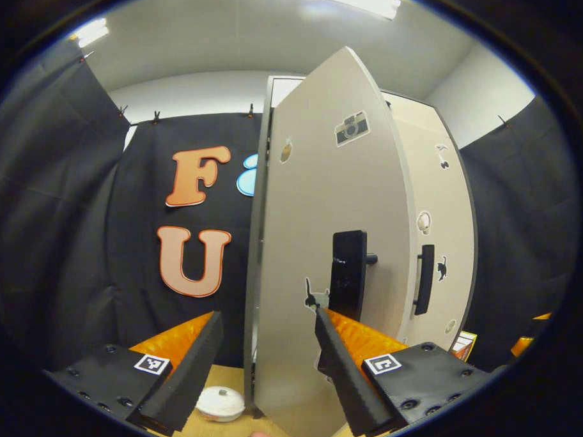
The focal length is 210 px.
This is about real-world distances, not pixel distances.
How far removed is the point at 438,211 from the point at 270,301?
37.1 cm

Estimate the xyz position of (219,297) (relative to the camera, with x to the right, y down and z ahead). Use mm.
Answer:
(-257, 330, 663)

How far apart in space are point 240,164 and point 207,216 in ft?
0.88

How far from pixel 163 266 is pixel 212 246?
0.710ft

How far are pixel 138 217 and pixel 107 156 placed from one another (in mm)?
331

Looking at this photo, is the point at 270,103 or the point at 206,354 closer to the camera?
the point at 206,354

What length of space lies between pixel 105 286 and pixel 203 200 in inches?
21.57

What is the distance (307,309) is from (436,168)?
16.57 inches

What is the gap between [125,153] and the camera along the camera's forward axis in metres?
0.64

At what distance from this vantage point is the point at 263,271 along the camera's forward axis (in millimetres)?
314

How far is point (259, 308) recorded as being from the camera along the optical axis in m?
0.30

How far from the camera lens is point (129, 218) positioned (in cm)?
60.0

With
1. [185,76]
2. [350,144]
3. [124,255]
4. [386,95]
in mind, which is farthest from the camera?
[185,76]

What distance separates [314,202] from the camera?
25.5 cm

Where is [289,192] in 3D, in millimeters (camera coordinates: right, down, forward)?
(-2, -43, 295)

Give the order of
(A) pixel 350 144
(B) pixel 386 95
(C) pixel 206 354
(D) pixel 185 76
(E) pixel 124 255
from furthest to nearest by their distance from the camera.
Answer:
(D) pixel 185 76
(E) pixel 124 255
(B) pixel 386 95
(A) pixel 350 144
(C) pixel 206 354

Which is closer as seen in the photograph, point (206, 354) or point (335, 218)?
point (206, 354)

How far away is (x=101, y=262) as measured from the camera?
18.63 inches

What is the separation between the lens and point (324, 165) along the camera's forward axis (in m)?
0.25

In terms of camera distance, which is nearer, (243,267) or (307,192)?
(307,192)

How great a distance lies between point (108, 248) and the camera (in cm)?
51.4

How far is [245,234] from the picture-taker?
712 mm

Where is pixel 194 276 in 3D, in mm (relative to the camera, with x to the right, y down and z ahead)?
(-347, 243, 655)
